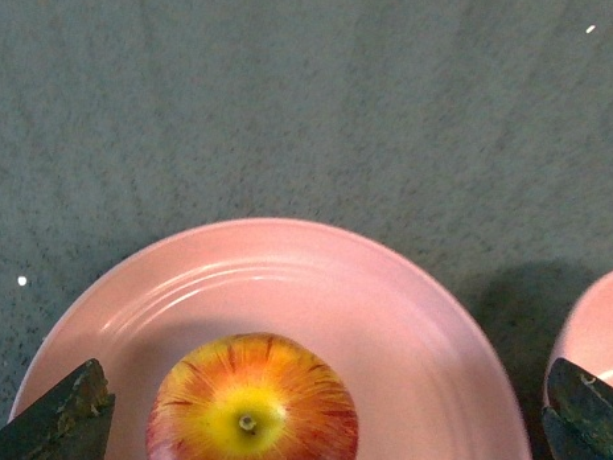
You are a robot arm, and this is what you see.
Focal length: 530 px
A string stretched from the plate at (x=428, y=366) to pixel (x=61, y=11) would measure thirty-eight centimetres.
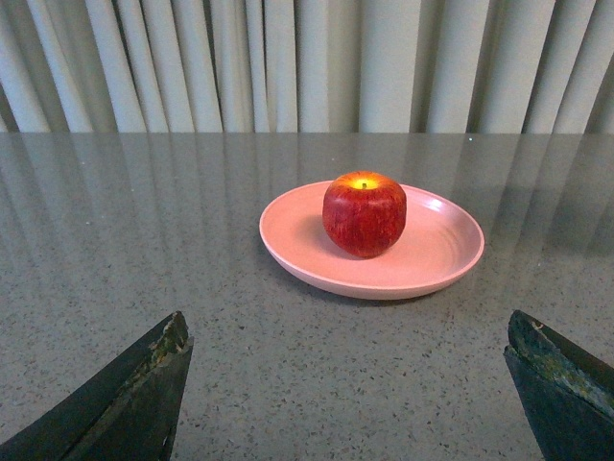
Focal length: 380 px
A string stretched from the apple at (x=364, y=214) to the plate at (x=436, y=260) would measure eight centimetres.
